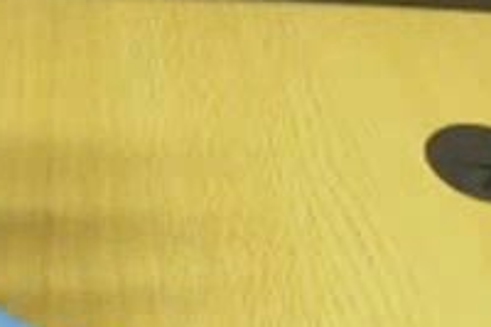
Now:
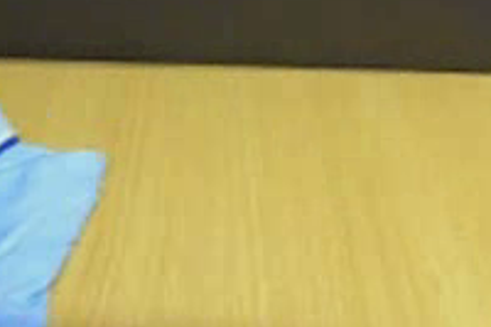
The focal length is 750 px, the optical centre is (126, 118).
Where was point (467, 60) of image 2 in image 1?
out of view
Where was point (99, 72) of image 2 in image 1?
out of view
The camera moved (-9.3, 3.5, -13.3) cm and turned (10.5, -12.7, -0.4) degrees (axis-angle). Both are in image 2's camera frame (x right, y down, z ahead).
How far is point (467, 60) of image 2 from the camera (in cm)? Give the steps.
In image 1: out of view, so can't triangulate
Depth ≈ 49.0 cm
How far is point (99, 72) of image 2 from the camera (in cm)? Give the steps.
In image 1: out of view, so can't triangulate
Depth ≈ 51.3 cm
